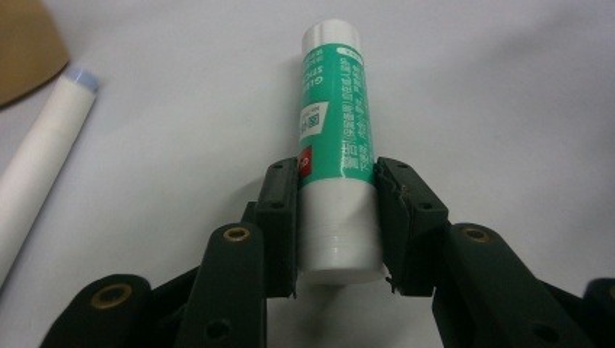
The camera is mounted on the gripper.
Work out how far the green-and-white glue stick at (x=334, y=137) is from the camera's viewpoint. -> 9cm
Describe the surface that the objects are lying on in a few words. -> plain white or light grey surface
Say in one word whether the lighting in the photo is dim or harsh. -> dim
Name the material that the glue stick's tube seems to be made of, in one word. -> plastic
